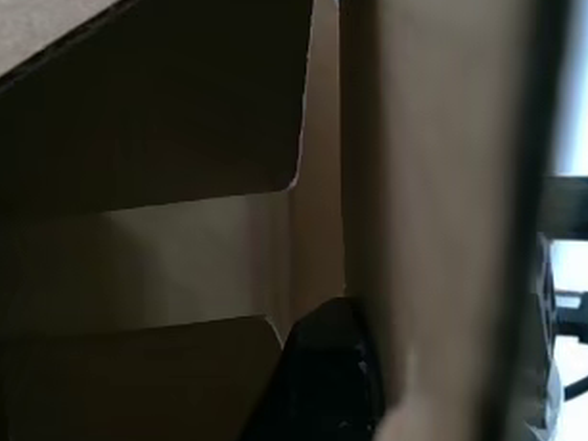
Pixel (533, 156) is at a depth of 5.6 cm.
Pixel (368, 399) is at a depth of 7.0 cm.
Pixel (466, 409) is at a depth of 6.2 cm.
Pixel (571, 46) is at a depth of 5.5 cm.
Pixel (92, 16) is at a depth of 5.5 cm.
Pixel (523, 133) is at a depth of 5.6 cm.
